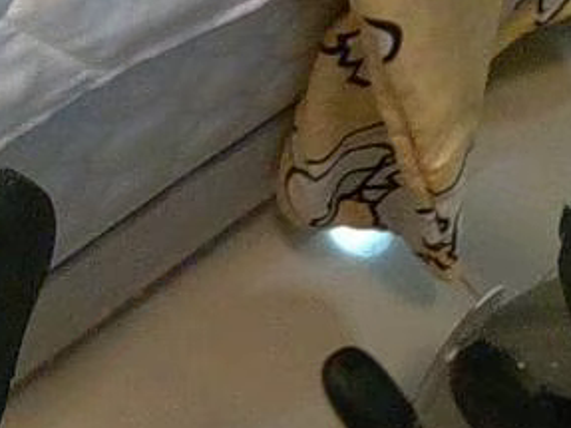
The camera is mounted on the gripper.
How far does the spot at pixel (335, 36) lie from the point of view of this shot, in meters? 0.469 meters.
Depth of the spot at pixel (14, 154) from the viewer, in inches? 13.6 inches.
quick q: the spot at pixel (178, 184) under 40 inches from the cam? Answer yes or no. Yes.
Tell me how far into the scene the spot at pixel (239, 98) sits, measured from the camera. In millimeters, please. 493 millimeters.
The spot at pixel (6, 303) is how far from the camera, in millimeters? 85 millimeters.
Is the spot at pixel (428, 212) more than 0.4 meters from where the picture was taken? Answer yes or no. Yes.
